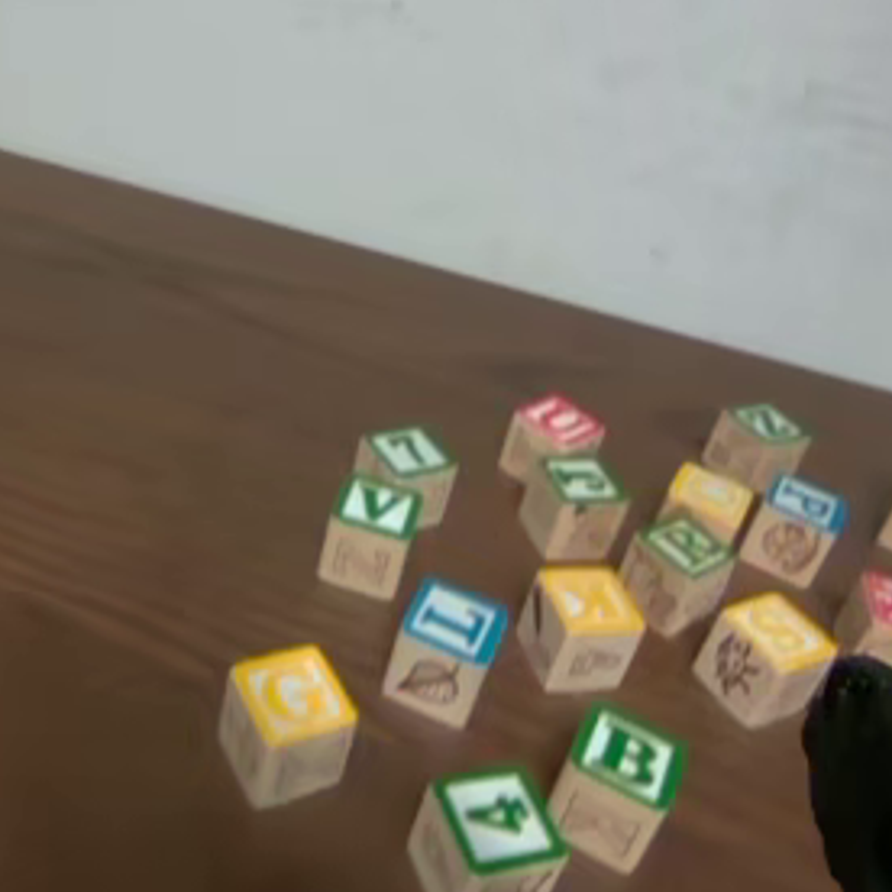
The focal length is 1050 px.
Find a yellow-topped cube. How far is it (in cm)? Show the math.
Position in the image: (292, 715)
Edge pixels: (265, 657), (309, 788)
Size in pixels = √((309 - 265)² + (788 - 657)²) = 138 px
Actual size ≈ 4.0 cm
Depth = focal length · actual size / size in pixels = 1050 · 4.0 / 138 = 30.4 cm
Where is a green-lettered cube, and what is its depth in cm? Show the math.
Position in the image: (486, 835)
Edge pixels: (418, 878), (549, 822)
Size in pixels = √((549 - 418)² + (878 - 822)²) = 142 px
Actual size ≈ 4.0 cm
Depth = focal length · actual size / size in pixels = 1050 · 4.0 / 142 = 29.6 cm
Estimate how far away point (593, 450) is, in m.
0.46
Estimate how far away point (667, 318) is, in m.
0.61
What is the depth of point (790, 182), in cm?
55.9
